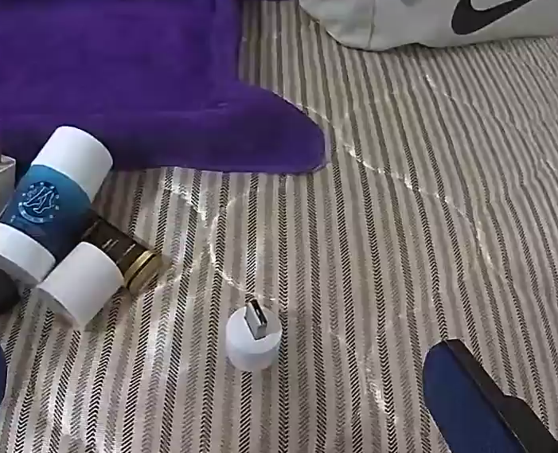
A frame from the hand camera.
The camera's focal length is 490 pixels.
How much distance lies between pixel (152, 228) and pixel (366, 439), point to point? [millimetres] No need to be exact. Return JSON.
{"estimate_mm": 149}
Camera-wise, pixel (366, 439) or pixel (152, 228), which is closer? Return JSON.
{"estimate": "pixel (366, 439)"}
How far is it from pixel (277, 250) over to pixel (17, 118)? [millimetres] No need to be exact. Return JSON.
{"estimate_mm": 160}
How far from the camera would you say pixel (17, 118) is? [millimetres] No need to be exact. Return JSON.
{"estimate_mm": 238}
